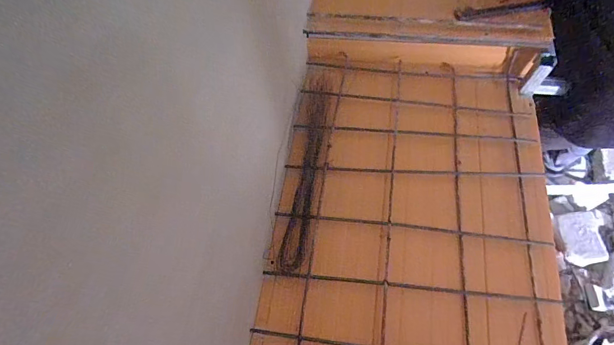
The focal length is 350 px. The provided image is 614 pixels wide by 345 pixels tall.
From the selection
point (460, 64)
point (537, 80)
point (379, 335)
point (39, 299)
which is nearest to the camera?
point (39, 299)

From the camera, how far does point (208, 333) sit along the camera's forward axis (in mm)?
439

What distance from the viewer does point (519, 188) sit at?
715 mm

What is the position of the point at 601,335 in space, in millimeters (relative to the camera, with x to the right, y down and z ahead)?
(927, 514, 1102)

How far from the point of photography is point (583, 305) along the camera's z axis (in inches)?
50.73

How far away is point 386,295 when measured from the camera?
633 mm

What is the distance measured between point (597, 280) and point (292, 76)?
1.413 metres

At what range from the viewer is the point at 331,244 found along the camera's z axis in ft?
2.286

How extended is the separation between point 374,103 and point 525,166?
1.142 feet

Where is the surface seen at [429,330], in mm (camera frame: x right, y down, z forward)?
(216, 278, 616)

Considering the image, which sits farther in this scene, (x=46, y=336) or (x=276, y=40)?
(x=276, y=40)

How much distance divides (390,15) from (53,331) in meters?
0.903

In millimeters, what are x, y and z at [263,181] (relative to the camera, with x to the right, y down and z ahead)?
(-78, 17, 626)

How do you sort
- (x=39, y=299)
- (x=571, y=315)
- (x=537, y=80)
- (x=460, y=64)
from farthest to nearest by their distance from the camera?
(x=571, y=315)
(x=460, y=64)
(x=537, y=80)
(x=39, y=299)

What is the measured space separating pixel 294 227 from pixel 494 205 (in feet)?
1.341

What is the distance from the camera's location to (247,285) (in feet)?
1.893

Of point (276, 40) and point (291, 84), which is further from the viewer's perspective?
point (291, 84)

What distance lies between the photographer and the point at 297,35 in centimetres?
78.7

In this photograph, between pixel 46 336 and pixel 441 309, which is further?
pixel 441 309

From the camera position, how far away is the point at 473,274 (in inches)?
25.52

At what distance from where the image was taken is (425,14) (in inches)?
34.14

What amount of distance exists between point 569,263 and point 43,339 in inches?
65.82

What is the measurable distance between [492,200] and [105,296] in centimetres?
70.1
